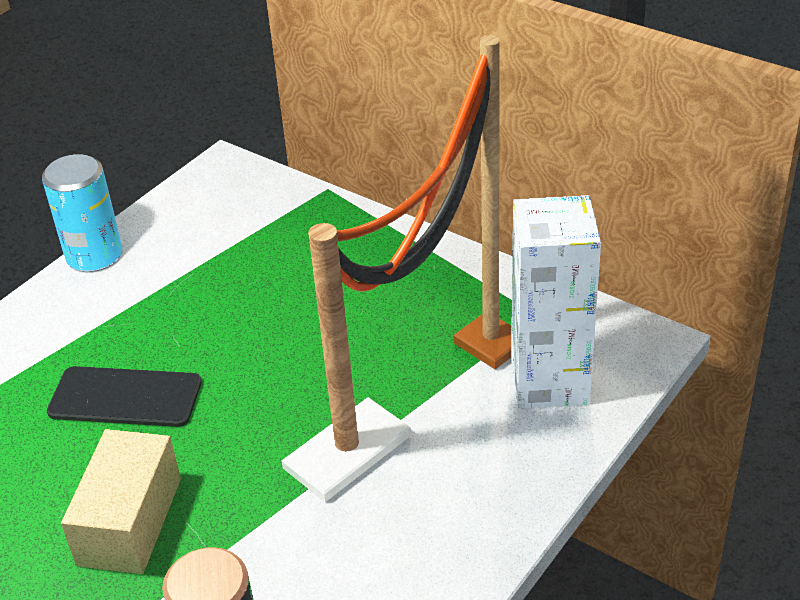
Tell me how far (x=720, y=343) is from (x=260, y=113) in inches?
61.37

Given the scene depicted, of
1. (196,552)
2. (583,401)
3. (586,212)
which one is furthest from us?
(583,401)

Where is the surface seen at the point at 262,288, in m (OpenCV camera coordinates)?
(-0.153, -0.013, 1.416)

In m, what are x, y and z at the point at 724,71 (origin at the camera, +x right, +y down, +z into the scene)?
(0.328, -0.231, 1.287)

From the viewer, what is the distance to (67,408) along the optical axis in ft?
4.198

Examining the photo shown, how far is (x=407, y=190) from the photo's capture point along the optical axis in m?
1.684

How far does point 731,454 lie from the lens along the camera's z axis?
1604mm

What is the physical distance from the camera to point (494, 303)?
1281 millimetres

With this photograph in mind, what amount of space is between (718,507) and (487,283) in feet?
1.983

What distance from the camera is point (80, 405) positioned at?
1282 millimetres

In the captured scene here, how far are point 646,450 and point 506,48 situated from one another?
23.11 inches

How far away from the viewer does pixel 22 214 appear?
2588 millimetres

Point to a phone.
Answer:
(125, 396)

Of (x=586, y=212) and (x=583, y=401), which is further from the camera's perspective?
(x=583, y=401)

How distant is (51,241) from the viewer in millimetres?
2517

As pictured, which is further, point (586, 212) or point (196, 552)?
point (586, 212)

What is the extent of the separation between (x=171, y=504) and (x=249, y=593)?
0.761ft

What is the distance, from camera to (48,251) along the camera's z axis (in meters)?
2.493

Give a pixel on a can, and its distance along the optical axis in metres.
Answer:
(82, 212), 1.394 metres
